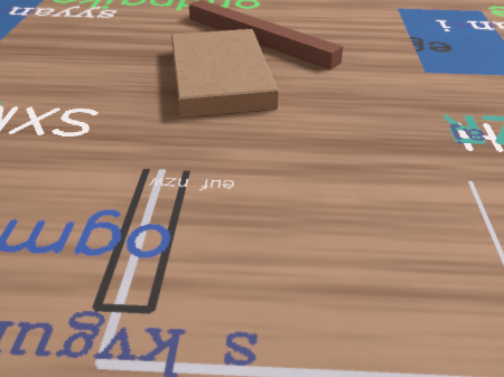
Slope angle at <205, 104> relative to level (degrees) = 90
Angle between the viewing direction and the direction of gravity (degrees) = 49
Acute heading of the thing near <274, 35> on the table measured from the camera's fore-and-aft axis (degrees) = 50
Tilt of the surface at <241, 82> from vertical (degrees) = 90
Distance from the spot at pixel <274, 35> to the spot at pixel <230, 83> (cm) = 6
